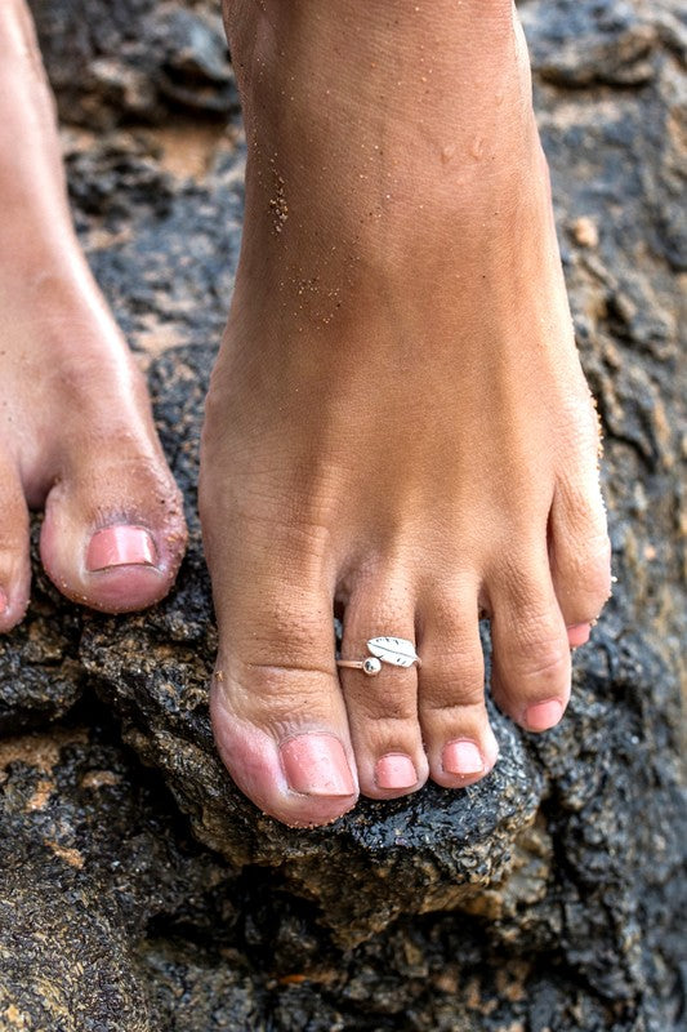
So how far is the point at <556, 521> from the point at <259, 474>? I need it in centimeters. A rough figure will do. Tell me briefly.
They're about 7 centimeters apart.
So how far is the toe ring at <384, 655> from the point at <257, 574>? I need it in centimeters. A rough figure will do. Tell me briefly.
They're about 3 centimeters apart.
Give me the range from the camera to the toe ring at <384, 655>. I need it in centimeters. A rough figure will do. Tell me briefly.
The depth is 34 centimeters.
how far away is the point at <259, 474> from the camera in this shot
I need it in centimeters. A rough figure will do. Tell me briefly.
Depth: 34 centimeters.
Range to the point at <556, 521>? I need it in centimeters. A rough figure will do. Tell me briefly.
The camera is 35 centimeters from the point at <556, 521>.
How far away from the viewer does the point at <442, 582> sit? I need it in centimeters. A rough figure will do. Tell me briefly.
It's about 35 centimeters away.
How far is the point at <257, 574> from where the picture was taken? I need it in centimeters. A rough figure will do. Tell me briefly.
Roughly 34 centimeters.
